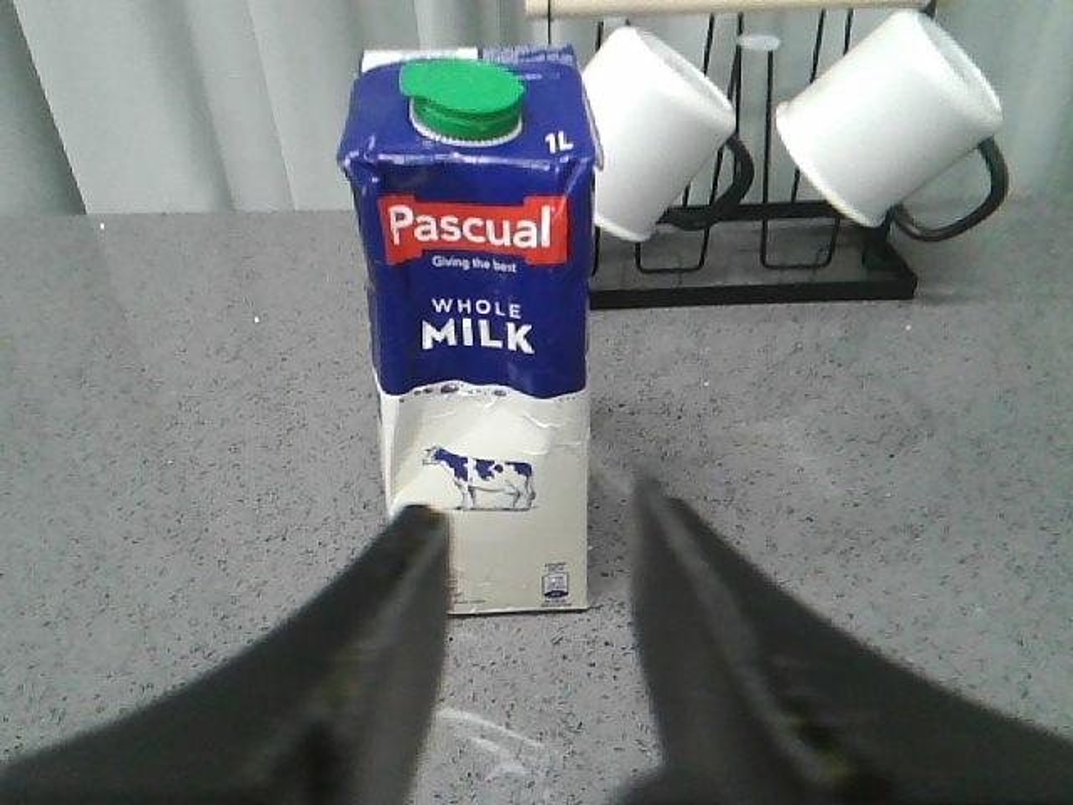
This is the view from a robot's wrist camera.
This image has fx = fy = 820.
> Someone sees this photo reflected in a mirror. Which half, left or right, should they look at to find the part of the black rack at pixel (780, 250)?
left
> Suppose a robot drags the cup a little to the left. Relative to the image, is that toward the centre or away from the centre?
toward the centre
